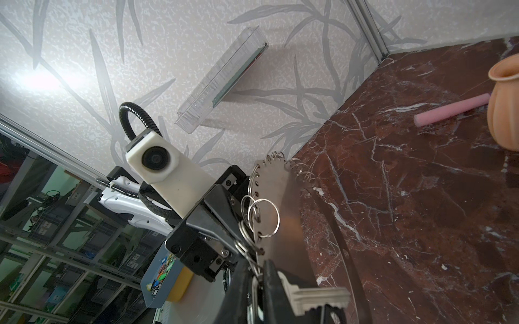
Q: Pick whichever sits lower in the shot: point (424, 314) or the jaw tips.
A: point (424, 314)
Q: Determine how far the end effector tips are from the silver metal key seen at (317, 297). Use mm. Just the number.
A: 36
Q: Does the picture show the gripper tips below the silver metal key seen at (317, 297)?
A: no
